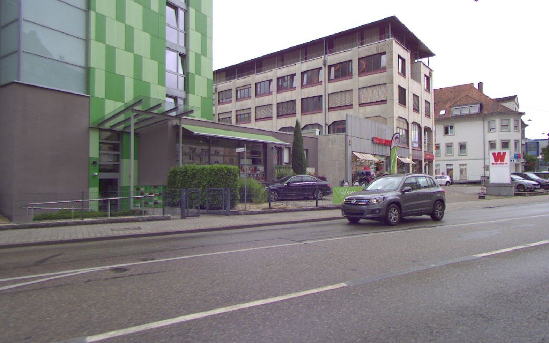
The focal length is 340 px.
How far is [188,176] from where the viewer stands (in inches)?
614

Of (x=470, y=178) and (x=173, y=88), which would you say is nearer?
(x=173, y=88)

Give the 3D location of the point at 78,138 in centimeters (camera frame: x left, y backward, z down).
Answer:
(888, -1570, -142)

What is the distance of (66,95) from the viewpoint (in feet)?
50.1

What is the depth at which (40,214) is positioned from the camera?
12.3 meters

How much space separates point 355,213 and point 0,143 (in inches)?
562

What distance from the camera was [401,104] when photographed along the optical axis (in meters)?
35.0

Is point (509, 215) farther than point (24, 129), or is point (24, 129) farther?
point (24, 129)

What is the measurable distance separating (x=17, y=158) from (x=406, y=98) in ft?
110

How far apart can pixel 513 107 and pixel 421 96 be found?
110 ft

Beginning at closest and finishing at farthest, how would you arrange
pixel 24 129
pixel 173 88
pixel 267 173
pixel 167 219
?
pixel 167 219, pixel 24 129, pixel 173 88, pixel 267 173

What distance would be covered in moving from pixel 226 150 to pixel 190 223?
45.5 ft

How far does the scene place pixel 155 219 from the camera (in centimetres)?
1168

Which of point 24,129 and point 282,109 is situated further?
point 282,109

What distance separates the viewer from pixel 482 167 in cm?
5616

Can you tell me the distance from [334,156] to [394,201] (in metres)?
15.8

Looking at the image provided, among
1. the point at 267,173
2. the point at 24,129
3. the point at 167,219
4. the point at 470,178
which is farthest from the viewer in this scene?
the point at 470,178

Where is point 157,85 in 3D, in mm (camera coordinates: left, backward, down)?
(6550, -19240, -4635)

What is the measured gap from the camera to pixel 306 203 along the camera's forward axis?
16064mm

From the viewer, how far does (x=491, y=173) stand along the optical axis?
28.0m

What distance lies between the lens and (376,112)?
111ft

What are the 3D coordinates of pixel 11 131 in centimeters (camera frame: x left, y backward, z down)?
(1025, -1360, -149)

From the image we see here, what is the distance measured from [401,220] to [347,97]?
1041 inches
